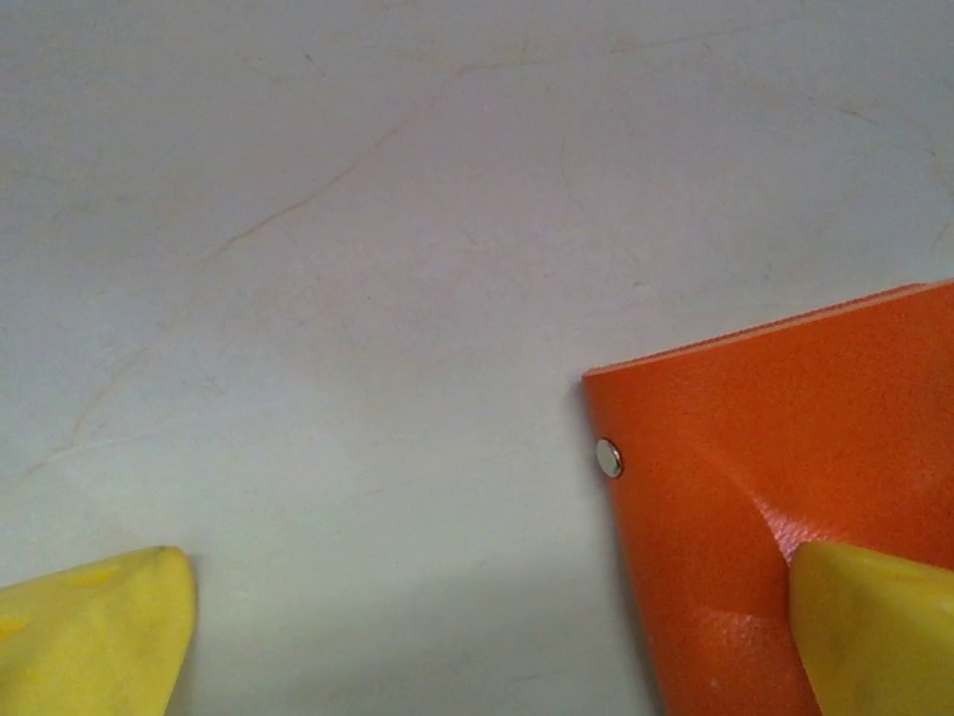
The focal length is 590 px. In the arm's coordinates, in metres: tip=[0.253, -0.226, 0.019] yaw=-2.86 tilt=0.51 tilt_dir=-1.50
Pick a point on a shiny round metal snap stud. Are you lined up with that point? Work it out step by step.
Shiny round metal snap stud: pixel (608, 457)
Where the gripper would land: (483, 565)
Gap right in the image ≈ 0.020 m
Gap up in the image ≈ 0.018 m
Image right, in the arm's axes = (cos(yaw), sin(yaw)) = (cos(-2.86), sin(-2.86)) = (-0.961, -0.278)
Image up, in the arm's axes = (-sin(yaw), cos(yaw)) = (0.278, -0.961)
Move = gap right * image right + gap up * image up = 0.020 * (-0.961, -0.278) + 0.018 * (0.278, -0.961) = (-0.014, -0.023) m
New position = tip + move = (0.253, -0.226) + (-0.014, -0.023) = (0.239, -0.249) m
Distance to move = sqrt((-0.014)^2 + (-0.023)^2) = 0.027 m
Lined up (within 0.02 m)? 0.027 >= 0.02, so no
